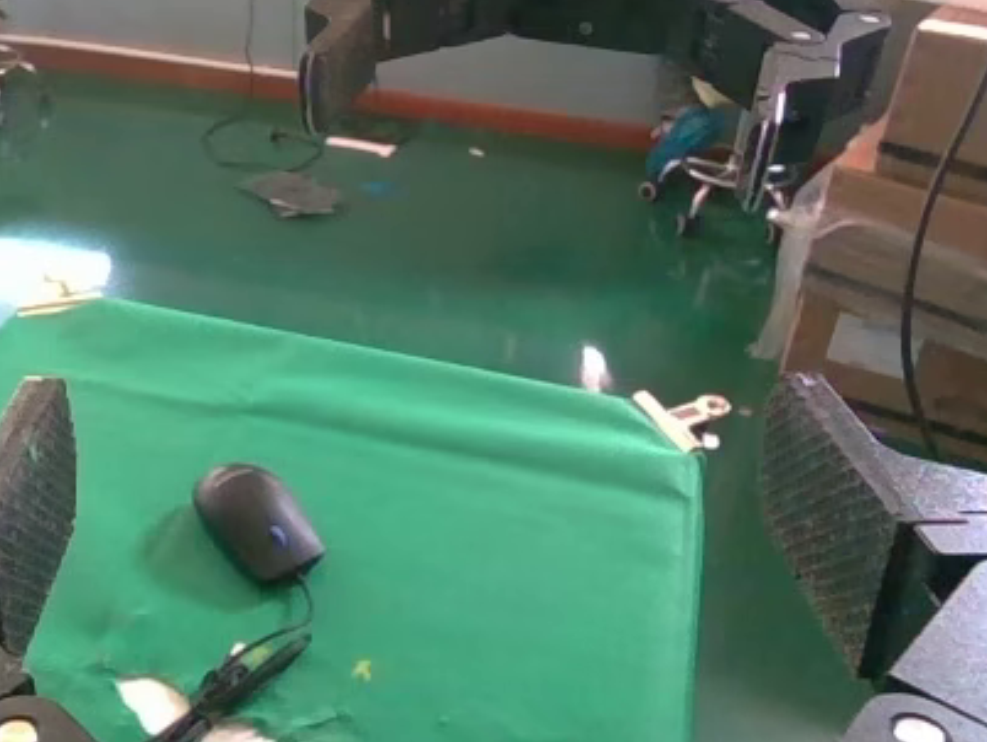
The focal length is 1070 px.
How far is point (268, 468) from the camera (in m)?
0.758
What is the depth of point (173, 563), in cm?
67.8
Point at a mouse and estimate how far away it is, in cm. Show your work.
Position in the image: (254, 522)
Edge pixels: (218, 468), (298, 583)
Apparent size = √((298 - 218)² + (583 - 468)²) = 140 px
Physical size ≈ 9.3 cm
Distance from the camera = focal length · physical size / apparent size = 1070 · 9.3 / 140 = 71.1 cm
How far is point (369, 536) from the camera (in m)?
0.704
